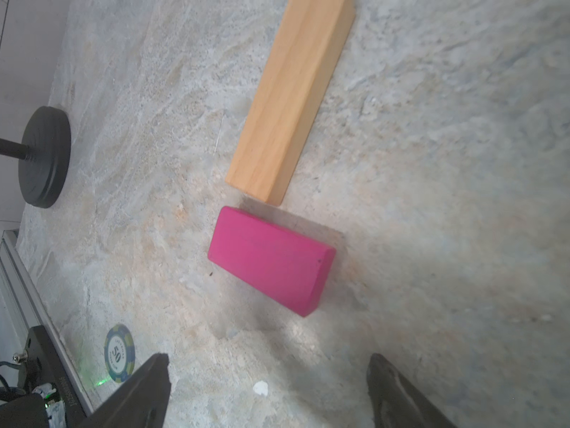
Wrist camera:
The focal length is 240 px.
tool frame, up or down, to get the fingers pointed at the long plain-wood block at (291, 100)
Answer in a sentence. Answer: For pointing at the long plain-wood block at (291, 100), the required vertical shift in the gripper's own frame is up.
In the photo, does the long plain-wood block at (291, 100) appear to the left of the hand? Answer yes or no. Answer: no
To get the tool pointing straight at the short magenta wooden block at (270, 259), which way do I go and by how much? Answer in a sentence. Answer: To point right at the short magenta wooden block at (270, 259), I need to shift 2 millimeters to the right and 27 millimeters up.
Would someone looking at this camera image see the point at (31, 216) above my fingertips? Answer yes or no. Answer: Yes.
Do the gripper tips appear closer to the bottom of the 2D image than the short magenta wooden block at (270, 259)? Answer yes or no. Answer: Yes.
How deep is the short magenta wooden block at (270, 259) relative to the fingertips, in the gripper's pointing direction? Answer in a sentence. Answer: Counting only the direction the gripper points, the short magenta wooden block at (270, 259) is ahead of the jaw tips by 28 millimeters.
